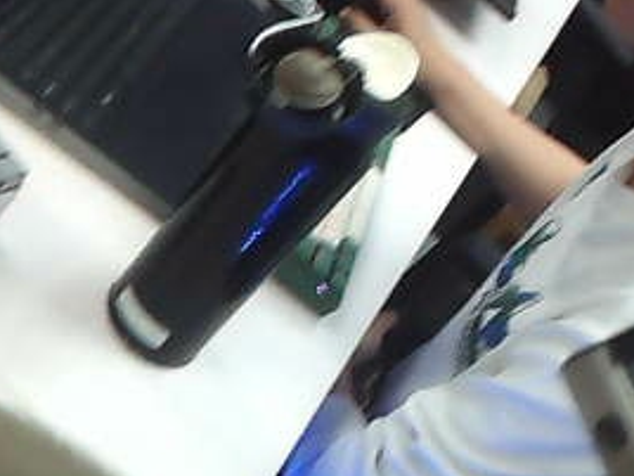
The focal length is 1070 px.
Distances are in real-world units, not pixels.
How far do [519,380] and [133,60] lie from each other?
404 mm

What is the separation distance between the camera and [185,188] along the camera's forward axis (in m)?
0.826

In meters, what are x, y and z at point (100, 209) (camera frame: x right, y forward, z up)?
(-0.157, 0.770, 0.021)

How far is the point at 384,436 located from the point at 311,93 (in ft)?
1.101

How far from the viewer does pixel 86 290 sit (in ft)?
2.329

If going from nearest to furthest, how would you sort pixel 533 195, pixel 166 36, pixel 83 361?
pixel 83 361 < pixel 166 36 < pixel 533 195

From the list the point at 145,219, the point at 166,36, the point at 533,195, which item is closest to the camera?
the point at 145,219

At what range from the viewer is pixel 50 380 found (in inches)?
25.23

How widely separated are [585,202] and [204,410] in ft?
1.279

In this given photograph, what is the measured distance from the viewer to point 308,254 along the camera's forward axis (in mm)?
858

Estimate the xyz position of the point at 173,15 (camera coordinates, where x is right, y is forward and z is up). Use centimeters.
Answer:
(-12.9, 97.4, 20.0)

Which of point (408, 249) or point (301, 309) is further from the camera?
point (408, 249)

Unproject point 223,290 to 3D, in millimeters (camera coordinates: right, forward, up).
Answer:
(-58, 667, -32)

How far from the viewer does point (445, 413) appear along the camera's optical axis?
78.9cm

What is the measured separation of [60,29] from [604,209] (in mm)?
453

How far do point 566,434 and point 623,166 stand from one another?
0.903ft

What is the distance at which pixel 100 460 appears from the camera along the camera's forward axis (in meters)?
0.626

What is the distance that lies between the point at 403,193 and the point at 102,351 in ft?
1.518

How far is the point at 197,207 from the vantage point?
2.102 feet

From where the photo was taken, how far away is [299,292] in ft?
2.797

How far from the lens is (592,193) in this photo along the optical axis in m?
0.922
